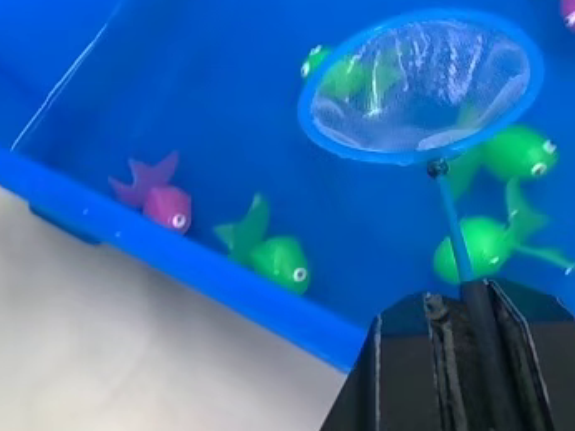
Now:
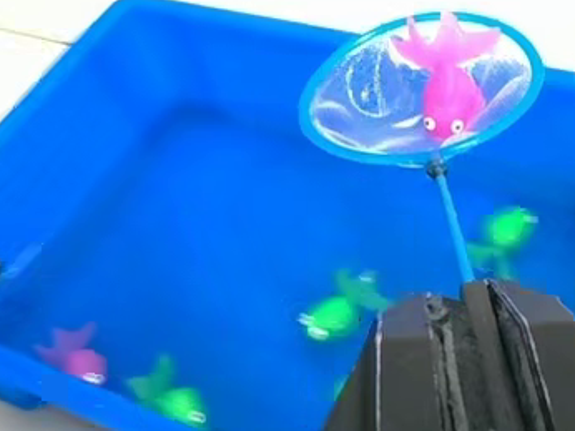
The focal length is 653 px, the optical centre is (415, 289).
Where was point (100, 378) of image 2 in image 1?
[183, 221]
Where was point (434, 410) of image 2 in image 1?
on the gripper
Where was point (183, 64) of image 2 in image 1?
out of view
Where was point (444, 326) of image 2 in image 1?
on the gripper
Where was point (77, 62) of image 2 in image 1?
out of view
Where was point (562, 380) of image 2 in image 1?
on the gripper
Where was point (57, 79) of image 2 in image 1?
out of view
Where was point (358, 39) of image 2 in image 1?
out of view
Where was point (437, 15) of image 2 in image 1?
out of view
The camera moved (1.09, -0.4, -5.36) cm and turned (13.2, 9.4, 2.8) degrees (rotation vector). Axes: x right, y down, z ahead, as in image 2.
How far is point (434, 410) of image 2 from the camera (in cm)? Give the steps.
Match in image 1: it moves with the camera, so can't triangulate
Estimated depth ≈ 6.3 cm
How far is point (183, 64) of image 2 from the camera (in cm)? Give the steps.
Match in image 1: out of view, so can't triangulate
Estimated depth ≈ 32.7 cm
